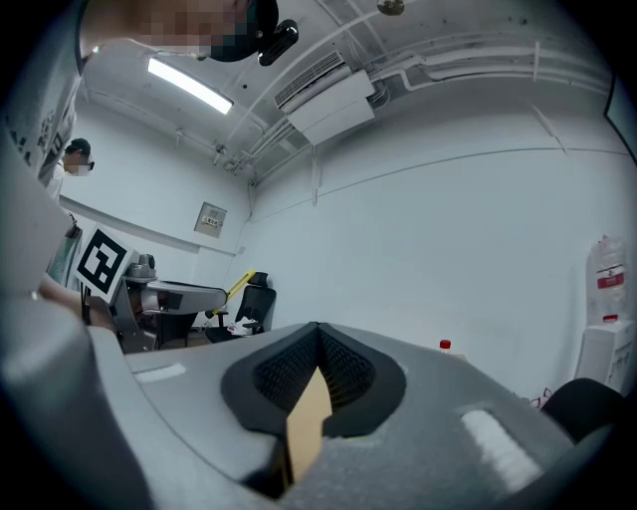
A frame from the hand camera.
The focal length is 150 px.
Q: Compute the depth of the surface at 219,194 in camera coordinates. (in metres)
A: 2.23
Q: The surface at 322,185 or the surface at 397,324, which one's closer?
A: surface at 397,324
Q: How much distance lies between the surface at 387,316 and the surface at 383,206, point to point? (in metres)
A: 0.80
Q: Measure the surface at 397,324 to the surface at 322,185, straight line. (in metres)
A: 1.50
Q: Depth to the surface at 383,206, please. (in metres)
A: 1.11
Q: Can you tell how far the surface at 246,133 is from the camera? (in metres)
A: 1.81
